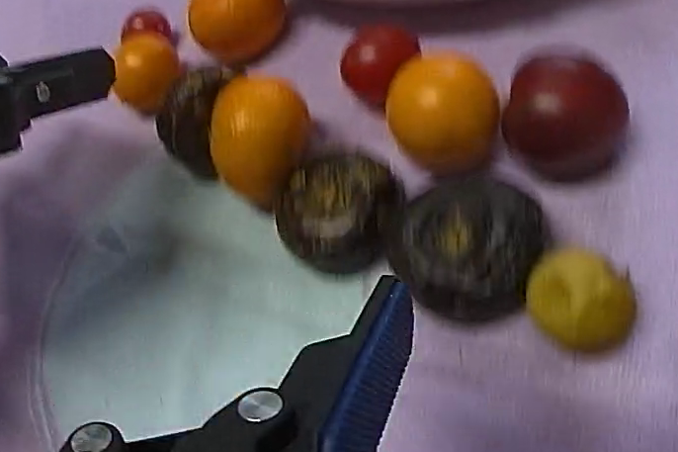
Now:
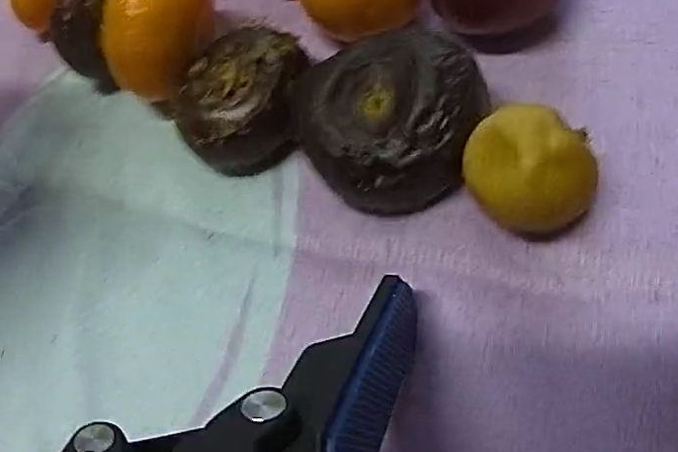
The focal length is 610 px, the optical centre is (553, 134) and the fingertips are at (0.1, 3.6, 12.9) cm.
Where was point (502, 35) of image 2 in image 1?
[564, 172]
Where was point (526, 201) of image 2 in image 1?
[575, 331]
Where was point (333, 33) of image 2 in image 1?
[417, 156]
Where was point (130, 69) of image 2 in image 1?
[237, 177]
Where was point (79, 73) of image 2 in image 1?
[184, 164]
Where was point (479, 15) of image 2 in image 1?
[545, 155]
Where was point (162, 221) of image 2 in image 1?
[264, 312]
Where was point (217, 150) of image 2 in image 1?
[316, 258]
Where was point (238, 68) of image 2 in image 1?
[337, 193]
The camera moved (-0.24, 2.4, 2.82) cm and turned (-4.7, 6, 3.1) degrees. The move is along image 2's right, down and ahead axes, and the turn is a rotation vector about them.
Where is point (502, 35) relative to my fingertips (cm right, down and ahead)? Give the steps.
Match in image 1: (564, 172)
Lens distortion: small
Without the rotation = (564, 172) rotated by (4.7, -6, -3.1) degrees = (501, 123)
Parallax in y = 123 - 35 = 88 px
Pixels from centre = 123 - 134 = -11 px
Depth = (focal length * move down - pixels from centre * move ahead) / parallax = (610 * 2.4 - (-11) * 2.82) / 88 = (1464 - (-31.02)) / 88 = 1495.02 / 88 = 17.0 cm
Right of the camera = (x - centre x) * depth / focal length = (502 - 553) * 17.0 / 610 = -1.4 cm
Down from the camera = (y - centre y) * depth / focal length = (35 - 134) * 17.0 / 610 = -2.8 cm
From the fingertips = (right, down, depth) - fingertips = (-1.4, -2.8, 17.0) - (0.1, 3.6, 12.9) = (-1.5, -6.4, 4.1) cm
Between the fingers? no
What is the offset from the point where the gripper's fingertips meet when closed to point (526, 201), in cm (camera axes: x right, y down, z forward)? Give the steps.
Match in image 1: (575, 331)
Lens distortion: too large to triangulate
Depth: about 12.2 cm
Right of the camera = (x - centre x) * depth / focal length = (526 - 553) * 12.2 / 610 = -0.5 cm
Down from the camera = (y - centre y) * depth / focal length = (201 - 134) * 12.2 / 610 = 1.3 cm
From the fingertips = (right, down, depth) - fingertips = (-0.5, 1.3, 12.2) - (0.1, 3.6, 12.9) = (-0.6, -2.3, -0.7) cm
Between the fingers? no
